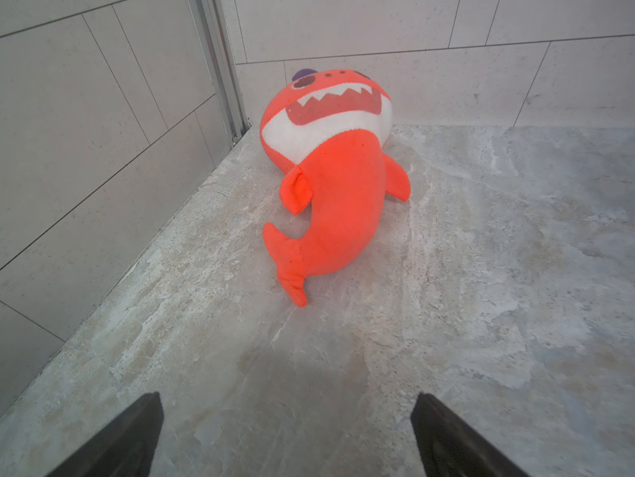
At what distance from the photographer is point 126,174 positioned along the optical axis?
0.844 ft

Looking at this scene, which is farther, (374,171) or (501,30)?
(501,30)

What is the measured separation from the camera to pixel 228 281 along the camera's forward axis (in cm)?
22.1

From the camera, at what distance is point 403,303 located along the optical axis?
19.8 cm

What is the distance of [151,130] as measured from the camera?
0.918 feet

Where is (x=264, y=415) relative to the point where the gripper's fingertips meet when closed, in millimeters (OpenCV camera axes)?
(-20, 43, 61)

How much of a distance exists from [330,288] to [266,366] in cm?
7.2

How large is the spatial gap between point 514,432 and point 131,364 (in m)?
0.24

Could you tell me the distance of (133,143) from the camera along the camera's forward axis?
0.26 metres

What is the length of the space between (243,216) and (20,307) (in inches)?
7.80

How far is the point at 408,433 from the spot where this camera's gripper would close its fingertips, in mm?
92

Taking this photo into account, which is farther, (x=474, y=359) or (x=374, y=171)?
(x=374, y=171)

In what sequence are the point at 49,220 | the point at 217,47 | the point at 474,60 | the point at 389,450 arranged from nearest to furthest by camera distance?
the point at 389,450, the point at 49,220, the point at 217,47, the point at 474,60

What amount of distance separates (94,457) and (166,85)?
0.34m

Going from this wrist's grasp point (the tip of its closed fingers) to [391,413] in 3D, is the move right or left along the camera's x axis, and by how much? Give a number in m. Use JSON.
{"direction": "right", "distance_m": 0.053}

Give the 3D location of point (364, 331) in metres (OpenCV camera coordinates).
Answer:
(0.031, 0.060, 0.184)

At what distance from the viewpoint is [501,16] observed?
0.35 metres

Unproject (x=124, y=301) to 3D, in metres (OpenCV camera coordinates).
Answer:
(-0.171, 0.052, 0.216)

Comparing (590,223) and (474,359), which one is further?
(590,223)

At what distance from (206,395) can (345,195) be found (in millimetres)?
157

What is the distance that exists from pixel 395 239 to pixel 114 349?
0.24m

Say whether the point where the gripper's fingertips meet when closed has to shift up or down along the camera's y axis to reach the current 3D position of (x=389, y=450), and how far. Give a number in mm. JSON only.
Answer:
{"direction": "down", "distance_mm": 49}

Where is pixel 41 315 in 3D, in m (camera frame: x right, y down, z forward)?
(-0.235, 0.060, 0.199)

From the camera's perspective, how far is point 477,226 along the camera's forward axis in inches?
9.59

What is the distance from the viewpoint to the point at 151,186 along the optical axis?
28.5 cm

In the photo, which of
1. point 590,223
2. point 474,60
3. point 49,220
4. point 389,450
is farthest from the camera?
point 474,60

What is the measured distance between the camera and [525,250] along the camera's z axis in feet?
0.74
